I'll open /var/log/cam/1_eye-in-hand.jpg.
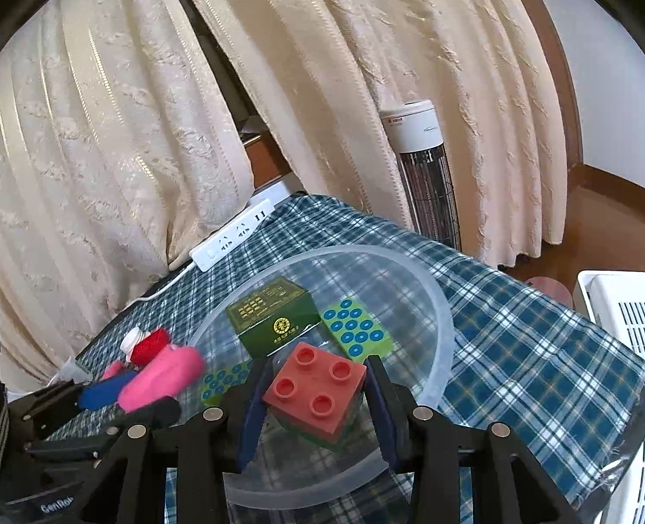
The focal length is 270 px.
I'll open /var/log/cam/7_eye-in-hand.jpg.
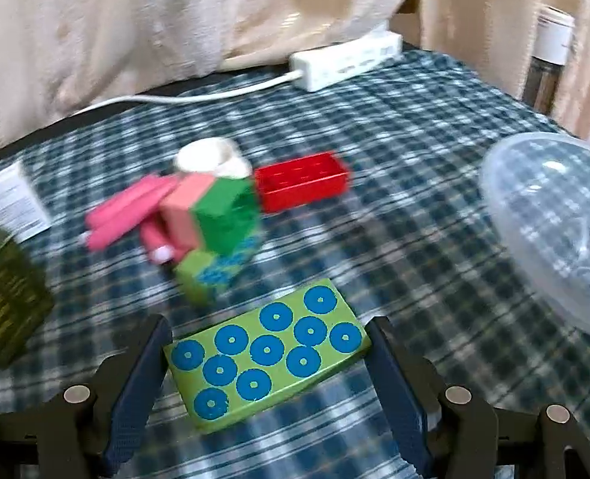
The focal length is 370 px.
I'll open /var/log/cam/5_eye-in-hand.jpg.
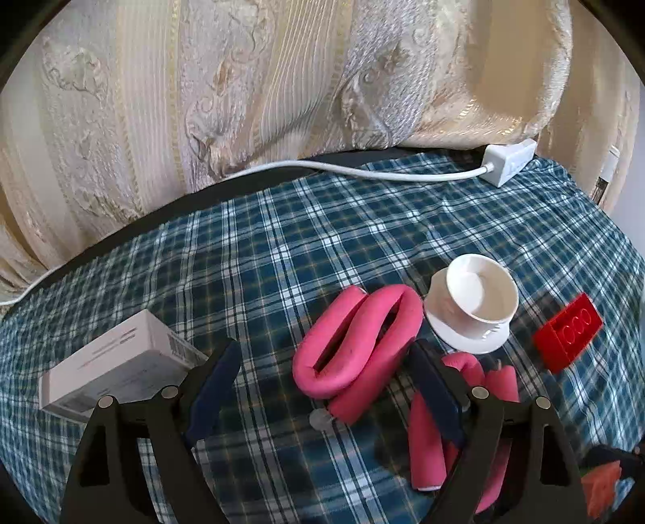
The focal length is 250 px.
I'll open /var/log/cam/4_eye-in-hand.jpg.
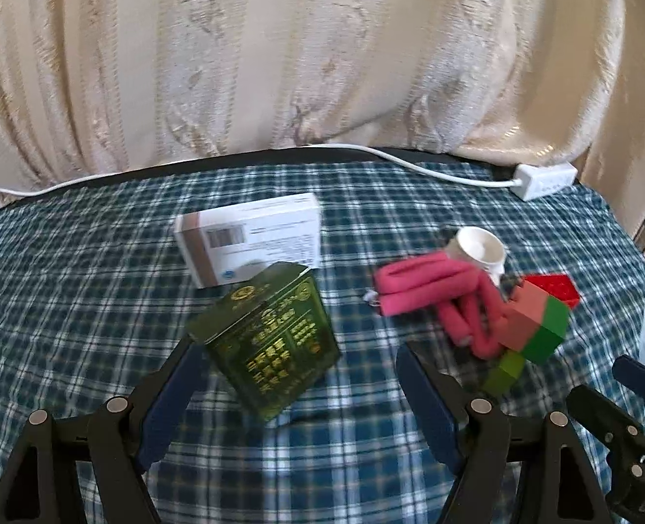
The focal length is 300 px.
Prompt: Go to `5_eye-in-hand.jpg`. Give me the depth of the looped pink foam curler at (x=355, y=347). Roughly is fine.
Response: Roughly 0.11 m from the viewpoint.

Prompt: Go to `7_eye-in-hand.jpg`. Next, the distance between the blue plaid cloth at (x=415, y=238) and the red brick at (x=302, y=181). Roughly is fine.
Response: Straight line: 0.09 m.

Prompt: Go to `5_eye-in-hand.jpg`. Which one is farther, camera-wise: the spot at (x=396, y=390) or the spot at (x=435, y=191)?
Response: The more distant is the spot at (x=435, y=191).

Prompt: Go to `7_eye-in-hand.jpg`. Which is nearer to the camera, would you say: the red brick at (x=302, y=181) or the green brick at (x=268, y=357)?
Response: It looks like the green brick is nearer.

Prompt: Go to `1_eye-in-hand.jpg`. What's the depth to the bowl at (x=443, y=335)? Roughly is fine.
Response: I'd estimate 0.13 m.

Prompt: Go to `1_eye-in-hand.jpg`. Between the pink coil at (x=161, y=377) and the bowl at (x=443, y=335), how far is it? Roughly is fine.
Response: 0.17 m or so.

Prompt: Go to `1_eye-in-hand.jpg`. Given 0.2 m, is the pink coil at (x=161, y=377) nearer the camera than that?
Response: yes

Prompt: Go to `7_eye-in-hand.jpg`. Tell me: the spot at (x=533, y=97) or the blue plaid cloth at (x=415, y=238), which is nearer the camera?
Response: The blue plaid cloth at (x=415, y=238) is closer to the camera.

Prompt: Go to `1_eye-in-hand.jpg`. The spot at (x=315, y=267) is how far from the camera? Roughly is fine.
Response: It's about 0.27 m away.

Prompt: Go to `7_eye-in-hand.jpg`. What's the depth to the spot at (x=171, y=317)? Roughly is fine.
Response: I'd estimate 0.21 m.

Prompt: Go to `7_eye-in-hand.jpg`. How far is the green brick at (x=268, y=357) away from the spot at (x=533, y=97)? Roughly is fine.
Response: It's about 0.77 m.

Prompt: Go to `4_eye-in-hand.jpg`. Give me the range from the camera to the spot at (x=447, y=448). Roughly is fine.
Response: 0.06 m from the camera.

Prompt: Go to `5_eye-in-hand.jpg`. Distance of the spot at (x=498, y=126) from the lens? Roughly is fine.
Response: It's roughly 0.20 m from the lens.

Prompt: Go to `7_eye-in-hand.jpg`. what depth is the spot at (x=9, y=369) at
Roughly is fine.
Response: It's 0.17 m away.

